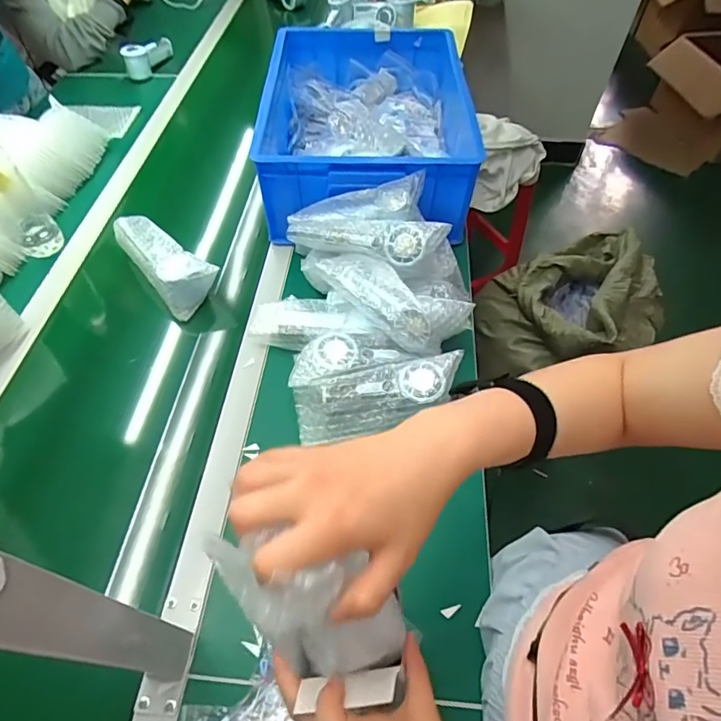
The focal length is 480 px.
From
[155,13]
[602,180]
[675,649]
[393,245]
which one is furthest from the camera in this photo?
[602,180]

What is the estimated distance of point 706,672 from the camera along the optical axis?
18.9 centimetres

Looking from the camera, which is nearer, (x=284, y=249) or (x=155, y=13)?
(x=284, y=249)

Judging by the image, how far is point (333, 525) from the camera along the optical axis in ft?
0.770

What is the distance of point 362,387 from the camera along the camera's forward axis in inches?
23.26

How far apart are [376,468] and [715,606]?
0.511 feet

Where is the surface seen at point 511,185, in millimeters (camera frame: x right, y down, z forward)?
(392, -454, 1236)

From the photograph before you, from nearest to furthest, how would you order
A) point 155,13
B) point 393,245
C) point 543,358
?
point 393,245 → point 543,358 → point 155,13

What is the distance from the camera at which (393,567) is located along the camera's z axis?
24.4 centimetres

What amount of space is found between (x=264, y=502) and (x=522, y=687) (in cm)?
25.6

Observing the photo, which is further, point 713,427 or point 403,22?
point 403,22

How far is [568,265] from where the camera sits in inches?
42.96

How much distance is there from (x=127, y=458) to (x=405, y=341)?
739 millimetres

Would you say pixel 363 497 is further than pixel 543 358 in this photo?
No

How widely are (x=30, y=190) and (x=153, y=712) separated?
742 mm

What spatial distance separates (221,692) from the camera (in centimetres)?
44.7

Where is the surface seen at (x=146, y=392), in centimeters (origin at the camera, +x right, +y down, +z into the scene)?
(-48.5, 7.3, 108.1)

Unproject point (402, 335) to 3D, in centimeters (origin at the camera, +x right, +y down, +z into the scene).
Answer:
(5.4, -3.2, 60.3)

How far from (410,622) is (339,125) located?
0.826 metres

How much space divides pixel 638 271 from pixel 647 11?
1820 millimetres

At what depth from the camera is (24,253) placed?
777 mm

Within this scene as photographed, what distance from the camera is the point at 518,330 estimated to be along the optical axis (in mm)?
1060

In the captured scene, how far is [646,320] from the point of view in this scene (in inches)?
42.36
